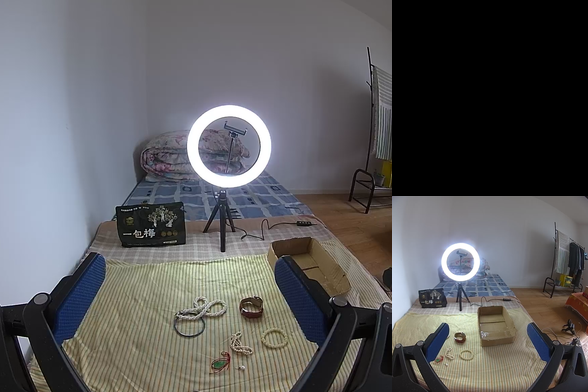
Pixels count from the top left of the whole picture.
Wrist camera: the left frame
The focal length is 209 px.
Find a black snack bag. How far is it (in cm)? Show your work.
Pixel: (150, 225)
Endpoints: (116, 227), (184, 222)
Span in the image = sqrt((184 - 116)**2 + (227 - 222)**2) = 68 px
True span ~ 23.7 cm
Distance = focal length * true span / span in the image = 209 * 23.7 / 68 = 72.8 cm
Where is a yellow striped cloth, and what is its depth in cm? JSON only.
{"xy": [136, 321], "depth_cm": 41.5}
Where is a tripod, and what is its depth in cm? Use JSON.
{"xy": [222, 213], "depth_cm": 69.8}
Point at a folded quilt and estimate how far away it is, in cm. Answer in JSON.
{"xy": [167, 159], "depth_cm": 137.7}
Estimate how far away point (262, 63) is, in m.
1.552
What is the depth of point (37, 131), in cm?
41.4
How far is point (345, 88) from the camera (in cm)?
153.7
